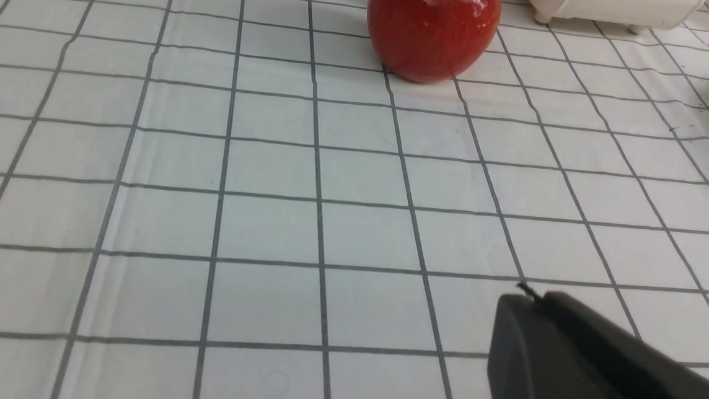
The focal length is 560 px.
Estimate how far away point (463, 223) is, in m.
0.278
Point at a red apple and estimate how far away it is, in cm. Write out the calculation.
Pixel: (433, 21)
Endpoints: (367, 22), (498, 22)
Size in pixels = 498 − 367 = 131 px
Physical size ≈ 7.7 cm
Depth = focal length × physical size ÷ size in pixels = 560 × 7.7 ÷ 131 = 32.9 cm
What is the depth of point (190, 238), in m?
0.243
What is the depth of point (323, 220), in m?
0.262
